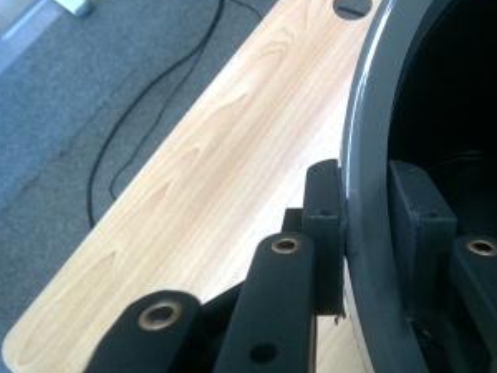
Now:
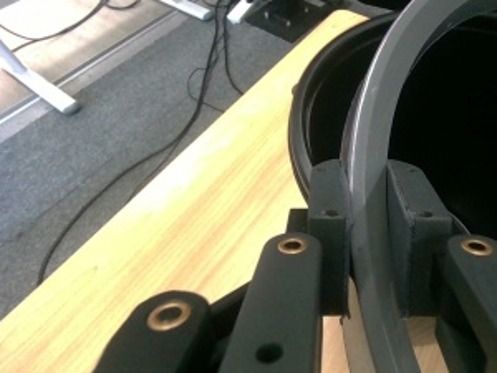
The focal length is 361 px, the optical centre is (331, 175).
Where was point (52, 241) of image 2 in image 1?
[92, 160]
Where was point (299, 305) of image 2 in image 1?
on the gripper
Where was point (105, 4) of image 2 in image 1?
out of view
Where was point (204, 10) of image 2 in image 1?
out of view
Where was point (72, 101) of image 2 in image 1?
[82, 1]
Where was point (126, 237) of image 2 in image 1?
[142, 217]
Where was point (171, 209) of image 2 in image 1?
[190, 181]
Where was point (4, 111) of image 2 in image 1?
[15, 15]
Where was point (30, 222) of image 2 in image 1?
[68, 141]
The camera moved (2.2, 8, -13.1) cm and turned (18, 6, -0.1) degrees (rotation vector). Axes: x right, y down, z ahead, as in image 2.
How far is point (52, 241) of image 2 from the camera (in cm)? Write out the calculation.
In image 1: (92, 160)
Lens distortion: small
Without the rotation = (92, 160) rotated by (-18, -6, 0.1) degrees = (22, 279)
Parallax in y = 279 - 241 = 38 px
Pixels from centre = 279 - 175 = 104 px
Depth = (focal length · move down - pixels from centre · move ahead) / parallax = (361 · 8 - 104 · (-13.1)) / 38 = (2888 - (-1362.4)) / 38 = 4250.4 / 38 = 111.9 cm
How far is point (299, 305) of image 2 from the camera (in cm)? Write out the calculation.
In image 1: it moves with the camera, so can't triangulate
Depth ≈ 5.7 cm
